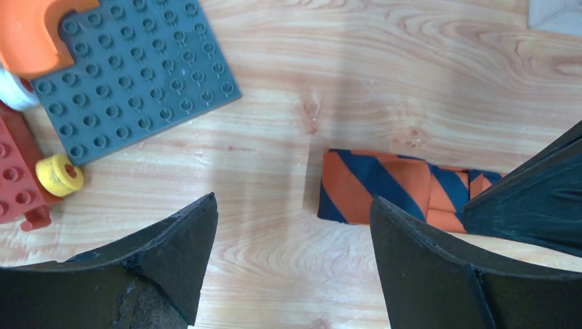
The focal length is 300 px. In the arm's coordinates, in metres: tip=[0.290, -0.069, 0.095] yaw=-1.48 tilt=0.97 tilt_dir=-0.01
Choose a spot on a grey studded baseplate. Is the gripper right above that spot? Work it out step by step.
Grey studded baseplate: at (148, 78)
Where the gripper would land: (277, 196)
Gap right in the image ≈ -0.095 m
Gap up in the image ≈ 0.084 m
Image right, in the arm's axes = (cos(yaw), sin(yaw)) = (cos(-1.48), sin(-1.48)) = (0.091, -0.996)
Image up, in the arm's axes = (-sin(yaw), cos(yaw)) = (0.996, 0.091)
Move = gap right × image right + gap up × image up = -0.095 × (0.091, -0.996) + 0.084 × (0.996, 0.091) = (0.075, 0.102) m
Target = tip + move = (0.290, -0.069) + (0.075, 0.102) = (0.365, 0.033) m
Length of the move = √(0.075² + 0.102²) = 0.127 m
Lined up (within 0.02 m)? 0.127 ≥ 0.02, so no
